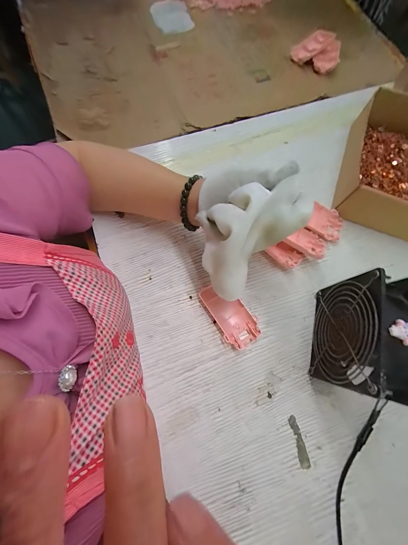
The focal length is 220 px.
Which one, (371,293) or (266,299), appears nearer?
(371,293)

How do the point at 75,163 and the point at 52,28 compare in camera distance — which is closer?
the point at 75,163

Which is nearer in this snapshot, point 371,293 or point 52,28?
point 371,293

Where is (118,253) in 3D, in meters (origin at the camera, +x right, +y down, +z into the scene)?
(-0.130, -0.029, 0.337)

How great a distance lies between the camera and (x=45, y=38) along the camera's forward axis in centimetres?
43.9

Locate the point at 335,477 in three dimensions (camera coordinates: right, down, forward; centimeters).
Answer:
(15.7, 24.4, 26.5)

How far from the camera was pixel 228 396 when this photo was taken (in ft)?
0.944

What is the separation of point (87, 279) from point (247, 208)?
0.183 metres

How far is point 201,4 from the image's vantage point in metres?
0.547

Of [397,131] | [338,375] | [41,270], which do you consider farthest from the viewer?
[397,131]

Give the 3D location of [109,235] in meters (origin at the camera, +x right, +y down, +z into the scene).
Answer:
(-0.146, -0.058, 0.346)

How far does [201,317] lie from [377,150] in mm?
412

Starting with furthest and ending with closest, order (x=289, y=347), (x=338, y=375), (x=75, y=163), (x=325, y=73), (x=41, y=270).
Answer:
(x=325, y=73) → (x=289, y=347) → (x=75, y=163) → (x=338, y=375) → (x=41, y=270)

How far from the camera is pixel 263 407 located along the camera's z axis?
0.285m

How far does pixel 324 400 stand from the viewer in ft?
0.950

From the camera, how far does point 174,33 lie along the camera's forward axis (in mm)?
494

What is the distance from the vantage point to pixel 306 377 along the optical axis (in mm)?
298

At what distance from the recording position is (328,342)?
0.270 m

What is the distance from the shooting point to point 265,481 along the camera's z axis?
0.263 metres

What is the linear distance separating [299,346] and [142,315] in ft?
0.729

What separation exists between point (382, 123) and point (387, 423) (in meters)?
0.479

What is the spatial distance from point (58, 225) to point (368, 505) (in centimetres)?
50.8

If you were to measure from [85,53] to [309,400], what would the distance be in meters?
0.704
